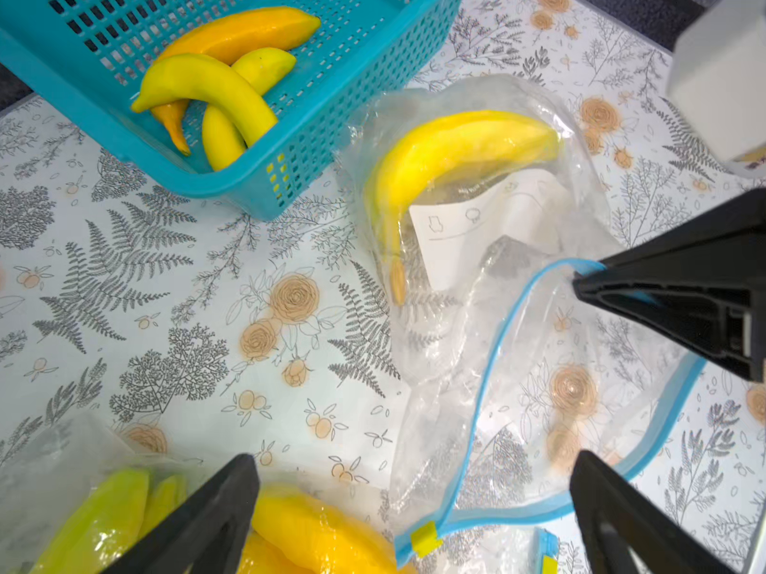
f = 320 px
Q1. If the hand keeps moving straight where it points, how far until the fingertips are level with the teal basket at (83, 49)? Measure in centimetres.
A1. ~25.7 centimetres

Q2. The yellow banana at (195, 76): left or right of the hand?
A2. left

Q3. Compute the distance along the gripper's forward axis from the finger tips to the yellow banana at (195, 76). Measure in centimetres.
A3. ~24.2 centimetres

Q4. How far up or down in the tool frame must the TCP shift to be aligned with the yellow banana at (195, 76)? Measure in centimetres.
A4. up: 11.1 centimetres

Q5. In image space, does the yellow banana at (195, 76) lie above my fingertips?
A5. yes

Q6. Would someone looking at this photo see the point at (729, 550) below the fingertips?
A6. yes

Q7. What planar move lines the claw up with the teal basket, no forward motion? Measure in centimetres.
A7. left: 26.8 centimetres; up: 13.0 centimetres

